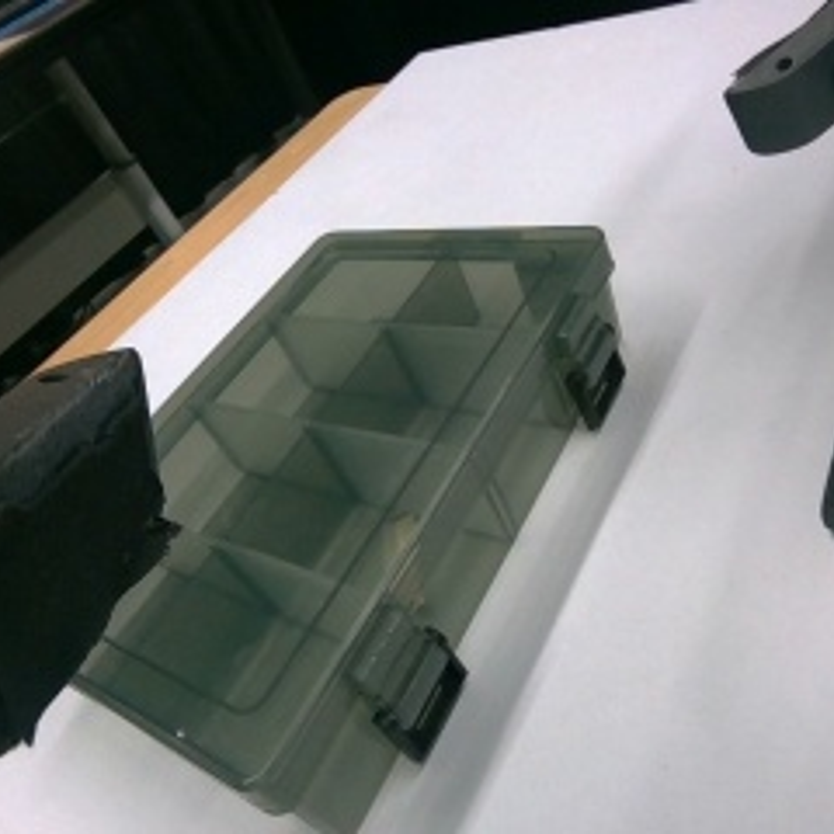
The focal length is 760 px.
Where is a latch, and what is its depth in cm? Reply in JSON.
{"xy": [408, 672], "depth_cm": 18.1}
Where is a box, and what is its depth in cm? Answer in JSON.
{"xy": [244, 651], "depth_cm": 23.4}
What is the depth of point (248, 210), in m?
0.565
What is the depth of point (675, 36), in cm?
46.1
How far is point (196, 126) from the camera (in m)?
1.925
